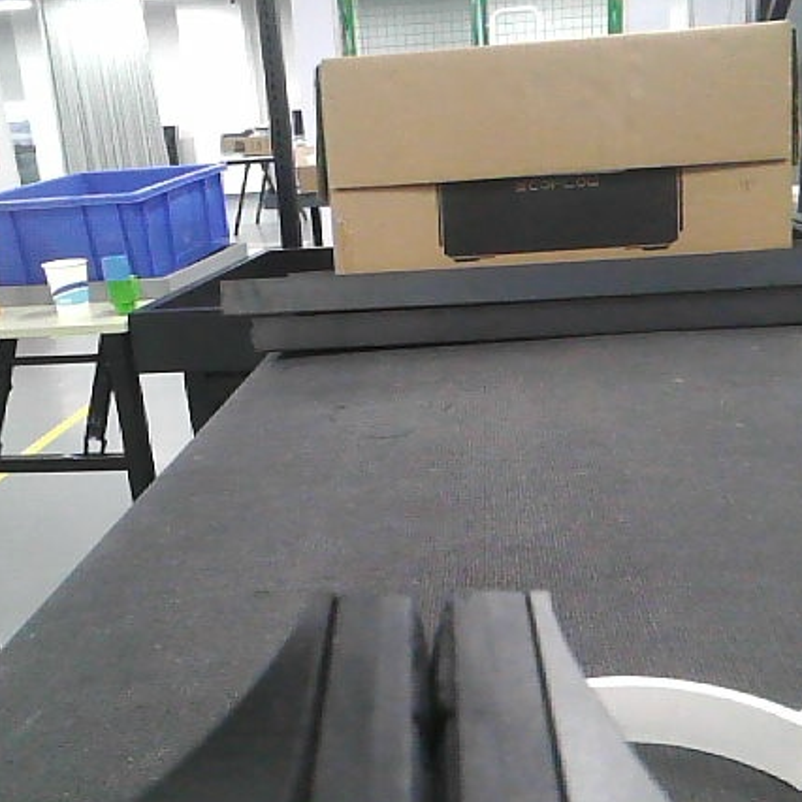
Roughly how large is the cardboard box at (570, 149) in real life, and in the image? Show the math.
True size ≈ 45.8 cm
Edges: (327, 167), (791, 134)
Size in the image = √((791 - 327)² + (167 - 134)²) = 465 px
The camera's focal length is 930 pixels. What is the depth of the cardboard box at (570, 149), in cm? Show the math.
Depth = focal length · true size / size in the image = 930 · 45.8 / 465 = 91.6 cm
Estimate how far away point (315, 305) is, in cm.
94.9
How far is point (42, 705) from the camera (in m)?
0.41
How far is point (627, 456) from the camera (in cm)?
63.4
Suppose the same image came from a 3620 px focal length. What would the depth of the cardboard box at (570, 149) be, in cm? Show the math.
Depth = focal length · true size / size in the image = 3620 · 45.8 / 465 = 356.6 cm
